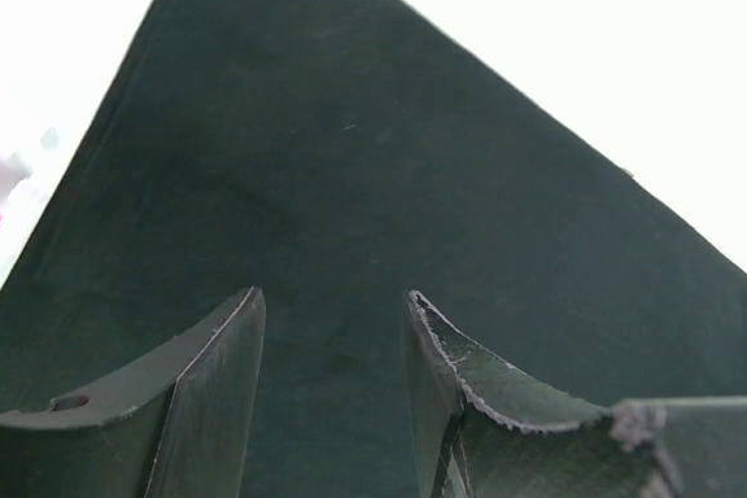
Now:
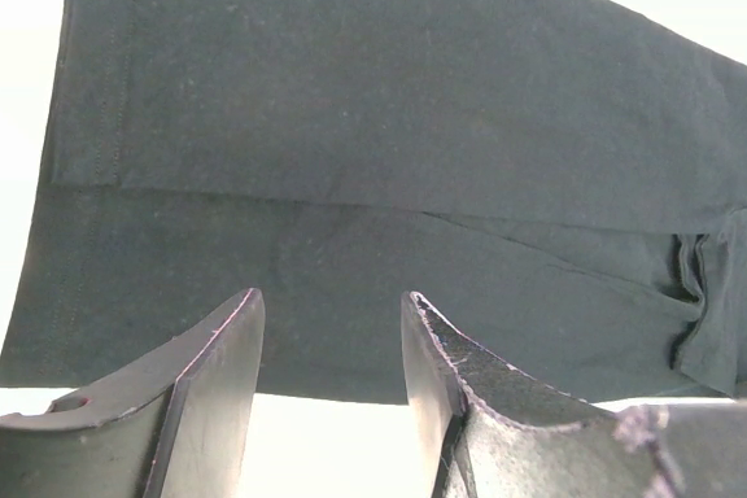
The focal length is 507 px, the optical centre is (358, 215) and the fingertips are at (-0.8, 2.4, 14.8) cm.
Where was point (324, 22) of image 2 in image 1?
[386, 165]
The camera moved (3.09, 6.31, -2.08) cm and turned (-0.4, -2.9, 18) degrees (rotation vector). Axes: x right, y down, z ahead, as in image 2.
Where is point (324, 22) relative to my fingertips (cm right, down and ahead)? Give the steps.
Match in image 1: (386, 165)
Lens distortion: small
Corrected for the turn = (386, 165) rotated by (0.4, 2.9, -18) degrees = (394, 151)
Shift in y = 151 - 22 = 129 px
Pixels from centre = 151 - 215 = -64 px
Depth = (focal length * move down - pixels from centre * move ahead) / shift = (507 * 6.31 - (-64) * (-2.08)) / 129 = (3199.17 - 133.12) / 129 = 3066.05 / 129 = 23.8 cm
Right of the camera = (x - centre x) * depth / focal length = (324 - 358) * 23.8 / 507 = -1.6 cm
Down from the camera = (y - centre y) * depth / focal length = (22 - 215) * 23.8 / 507 = -9.1 cm
From the fingertips = (right, down, depth) - fingertips = (-1.6, -9.1, 23.8) - (-0.8, 2.4, 14.8) = (-0.8, -11.5, 9.0) cm
Between the fingers? no
